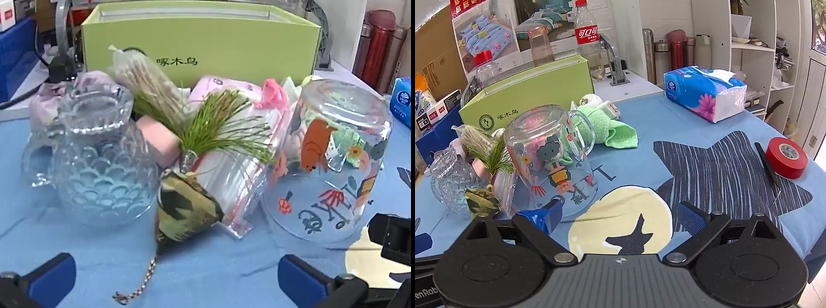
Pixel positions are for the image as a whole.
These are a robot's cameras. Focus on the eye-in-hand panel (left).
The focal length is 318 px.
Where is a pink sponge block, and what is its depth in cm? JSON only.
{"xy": [160, 138], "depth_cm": 24.4}
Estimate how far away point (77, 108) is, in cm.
20.1
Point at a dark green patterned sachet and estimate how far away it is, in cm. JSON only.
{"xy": [185, 212], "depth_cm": 20.1}
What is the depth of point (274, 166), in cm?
22.3
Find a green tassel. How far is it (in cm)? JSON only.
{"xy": [213, 127], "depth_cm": 24.4}
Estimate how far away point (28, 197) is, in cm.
24.4
